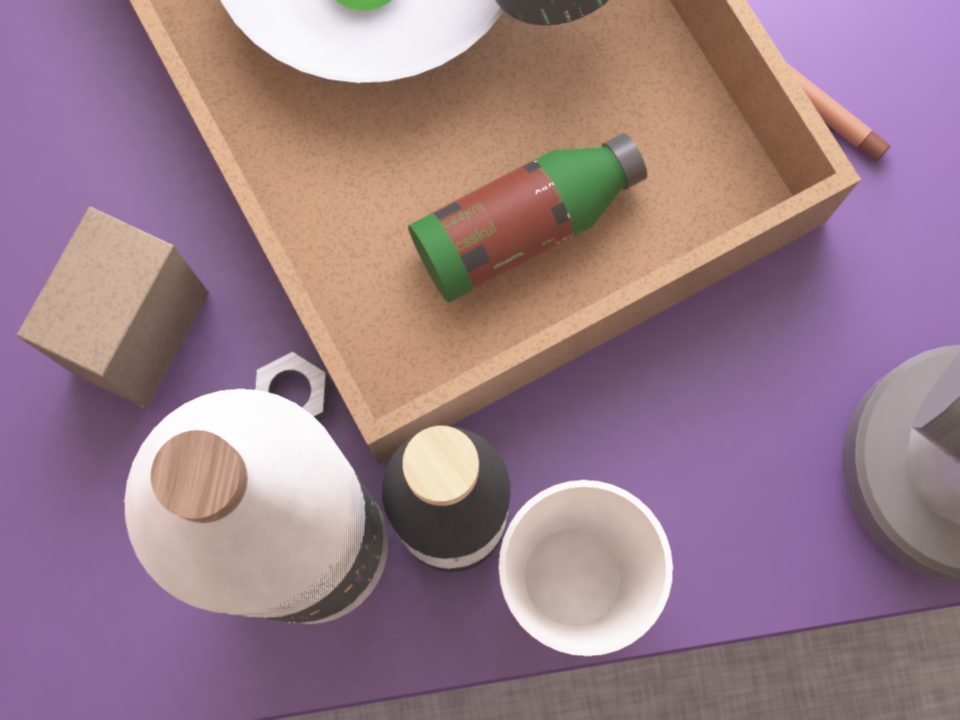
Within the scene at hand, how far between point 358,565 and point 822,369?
1.022 ft

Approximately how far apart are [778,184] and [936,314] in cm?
11.9

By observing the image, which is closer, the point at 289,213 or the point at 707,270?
the point at 707,270

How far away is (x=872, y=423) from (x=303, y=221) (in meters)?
0.345

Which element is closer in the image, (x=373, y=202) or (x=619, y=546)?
(x=619, y=546)

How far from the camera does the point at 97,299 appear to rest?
682 mm

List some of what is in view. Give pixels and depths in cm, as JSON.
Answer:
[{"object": "bottle", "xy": [254, 511], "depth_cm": 47.4}, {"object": "box", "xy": [115, 307], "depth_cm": 68.1}]

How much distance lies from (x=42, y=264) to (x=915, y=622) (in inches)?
39.39

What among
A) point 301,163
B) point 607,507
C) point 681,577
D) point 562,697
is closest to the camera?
point 607,507

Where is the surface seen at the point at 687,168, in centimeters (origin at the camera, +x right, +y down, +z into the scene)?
(12.4, -11.4, 79.5)

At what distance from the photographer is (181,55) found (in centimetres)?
81.0

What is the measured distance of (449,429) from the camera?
1.741ft

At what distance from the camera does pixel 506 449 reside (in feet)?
2.500

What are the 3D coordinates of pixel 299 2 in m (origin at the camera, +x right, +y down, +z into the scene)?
(-0.110, -0.218, 0.812)

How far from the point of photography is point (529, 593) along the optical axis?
0.741 metres

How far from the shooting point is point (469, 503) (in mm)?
571

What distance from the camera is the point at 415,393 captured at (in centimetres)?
76.6

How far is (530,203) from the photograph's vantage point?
738 mm
